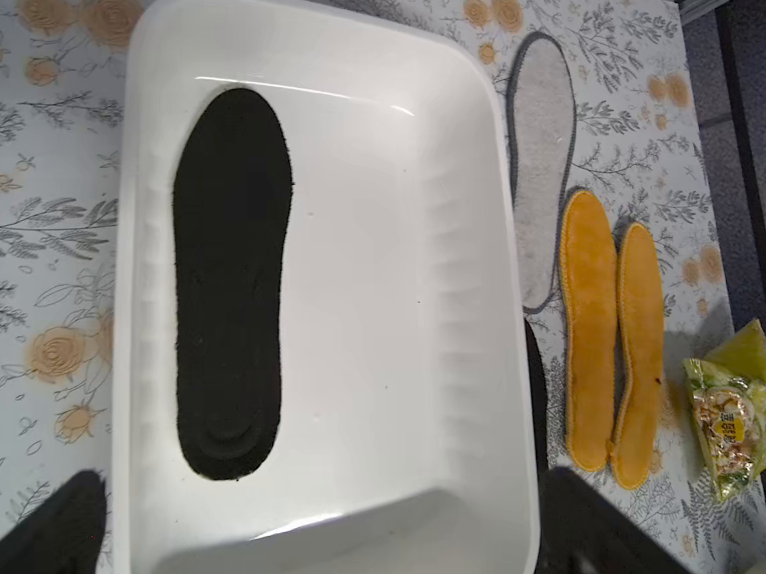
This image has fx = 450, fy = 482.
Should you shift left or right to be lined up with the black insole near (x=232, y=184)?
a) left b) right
a
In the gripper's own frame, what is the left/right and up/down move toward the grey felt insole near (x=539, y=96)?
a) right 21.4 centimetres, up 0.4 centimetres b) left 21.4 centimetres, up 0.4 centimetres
a
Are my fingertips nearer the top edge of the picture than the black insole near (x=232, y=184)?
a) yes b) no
b
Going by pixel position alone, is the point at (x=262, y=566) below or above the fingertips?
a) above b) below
b
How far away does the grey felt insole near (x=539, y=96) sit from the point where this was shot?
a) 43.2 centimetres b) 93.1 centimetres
a
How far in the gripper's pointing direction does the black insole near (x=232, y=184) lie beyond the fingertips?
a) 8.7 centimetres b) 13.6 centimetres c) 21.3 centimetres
c
